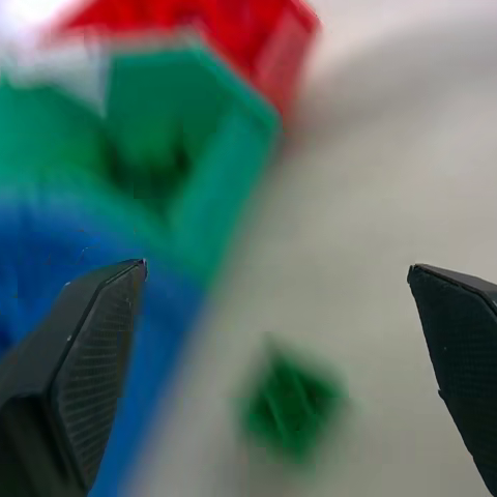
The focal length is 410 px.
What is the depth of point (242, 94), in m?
0.226
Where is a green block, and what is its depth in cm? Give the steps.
Pixel: (294, 403)
Edge pixels: (257, 388), (325, 427)
Span in pixels = sqrt((325 - 257)^2 + (427 - 388)^2) = 78 px
Physical span: about 2.8 cm
Distance = focal length * physical span / span in pixels = 410 * 2.8 / 78 = 14.7 cm
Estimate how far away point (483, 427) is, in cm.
7.1
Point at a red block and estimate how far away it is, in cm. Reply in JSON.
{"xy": [285, 25], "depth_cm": 28.8}
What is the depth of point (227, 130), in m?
0.221
